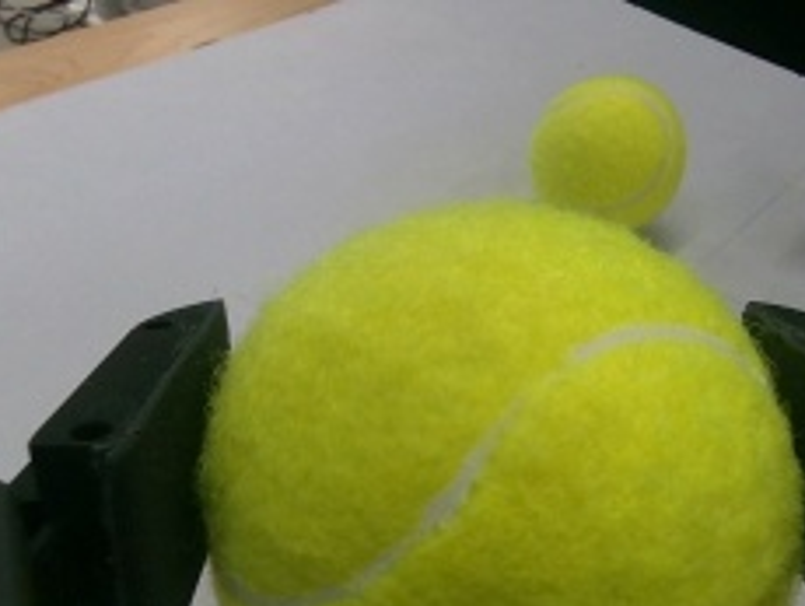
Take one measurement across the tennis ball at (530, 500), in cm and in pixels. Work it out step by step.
Actual span ≈ 6.6 cm
Opposite edges: (204, 500), (799, 500)
Span in pixels = 799 − 204 = 595 px
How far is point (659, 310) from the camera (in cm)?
7.9
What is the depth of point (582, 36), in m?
0.50
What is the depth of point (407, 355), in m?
0.07
